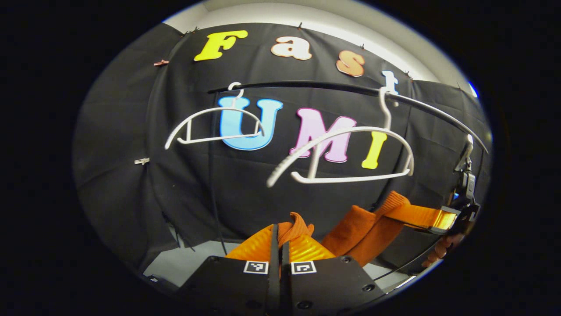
Need depth of the dark rail at pixel (x=307, y=84) from the camera. Report lengths in cm.
About 24.8 cm

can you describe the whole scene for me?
it's a round fisheye view of a black cloth backdrop with colorful letters stuck on it. two white hangers hang from a dark rail in front of it. below, black gripper jaws with small square markers are by some orange fabric, and another gripper is at the right.

what depth is point (x=297, y=86) at
Report lengths in cm.
About 26.1 cm

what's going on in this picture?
a gripper is holding an orange garment in front of a dark rail with two white hangers on it.

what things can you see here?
hangers, a rail, colorful letters, orange fabric, grippers, black curtain

Depth reading at point (x=320, y=211), in cm?
About 87.5 cm

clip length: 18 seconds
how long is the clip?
18 seconds

